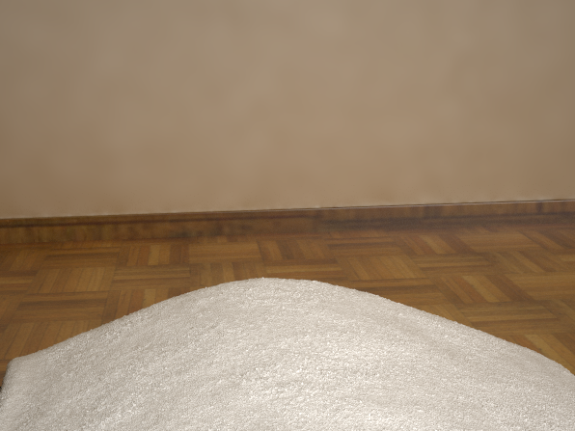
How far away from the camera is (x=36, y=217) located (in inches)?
130

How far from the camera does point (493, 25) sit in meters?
3.35

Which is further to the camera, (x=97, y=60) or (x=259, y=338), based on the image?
(x=97, y=60)

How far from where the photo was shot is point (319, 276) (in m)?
2.89

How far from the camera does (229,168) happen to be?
11.0 ft

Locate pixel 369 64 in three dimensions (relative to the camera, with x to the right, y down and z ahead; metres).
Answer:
(0.32, -0.59, 3.32)

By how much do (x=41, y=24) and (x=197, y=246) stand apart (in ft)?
3.37

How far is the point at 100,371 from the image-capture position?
3.34 ft

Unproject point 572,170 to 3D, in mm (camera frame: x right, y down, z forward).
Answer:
(1164, -188, 3529)

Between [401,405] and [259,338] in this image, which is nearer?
[401,405]

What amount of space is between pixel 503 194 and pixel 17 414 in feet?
9.20

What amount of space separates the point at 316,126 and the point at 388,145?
11.8 inches

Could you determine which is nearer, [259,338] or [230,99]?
[259,338]

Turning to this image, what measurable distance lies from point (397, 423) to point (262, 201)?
2.60 metres

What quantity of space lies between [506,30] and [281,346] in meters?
2.70

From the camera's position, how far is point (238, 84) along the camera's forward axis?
3.28m

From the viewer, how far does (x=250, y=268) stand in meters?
2.98

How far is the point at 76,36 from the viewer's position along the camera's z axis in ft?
10.4

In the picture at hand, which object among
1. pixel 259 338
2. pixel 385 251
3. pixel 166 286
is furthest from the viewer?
pixel 385 251

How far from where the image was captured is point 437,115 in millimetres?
3404

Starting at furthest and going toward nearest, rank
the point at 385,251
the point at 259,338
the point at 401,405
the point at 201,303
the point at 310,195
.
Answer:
the point at 310,195 > the point at 385,251 > the point at 201,303 > the point at 259,338 > the point at 401,405

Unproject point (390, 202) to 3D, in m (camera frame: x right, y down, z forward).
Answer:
(0.41, -0.06, 3.46)

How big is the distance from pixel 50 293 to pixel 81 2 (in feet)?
3.68
